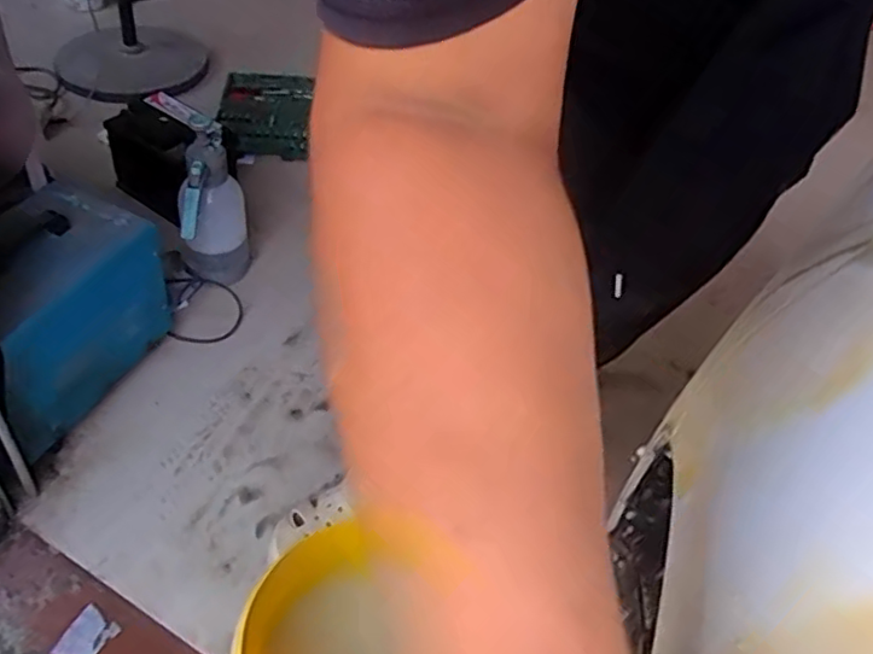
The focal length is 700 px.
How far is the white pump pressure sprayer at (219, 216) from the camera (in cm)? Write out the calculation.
Edges: (202, 131), (220, 283)
Actual size: about 27.8 cm
Apparent size = sqrt((220 - 202)^2 + (283 - 131)^2) = 153 px
Distance = focal length * actual size / apparent size = 700 * 27.8 / 153 = 127.2 cm
